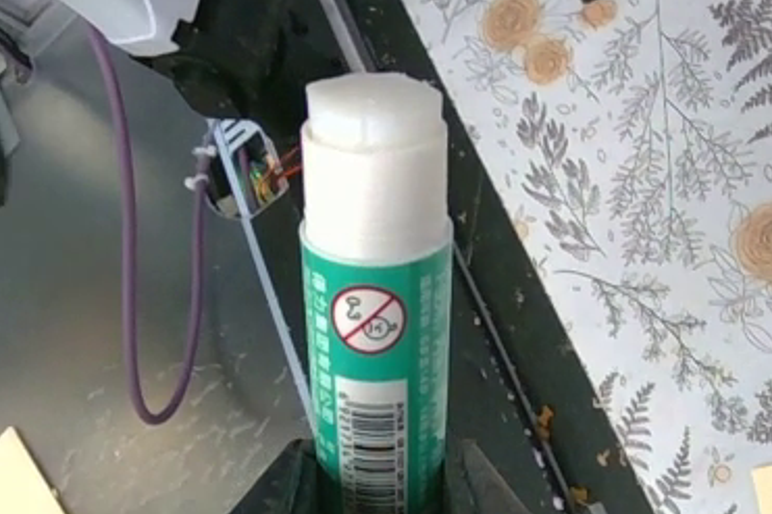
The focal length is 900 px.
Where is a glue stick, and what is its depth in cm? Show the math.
Position in the image: (375, 234)
Opposite edges: (309, 336), (448, 336)
Apparent size = 448 − 309 = 139 px
True size ≈ 1.8 cm
Distance from the camera = focal length × true size / apparent size = 900 × 1.8 / 139 = 11.7 cm
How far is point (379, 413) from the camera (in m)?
0.121
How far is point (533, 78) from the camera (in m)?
0.533
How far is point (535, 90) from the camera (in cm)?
53.0
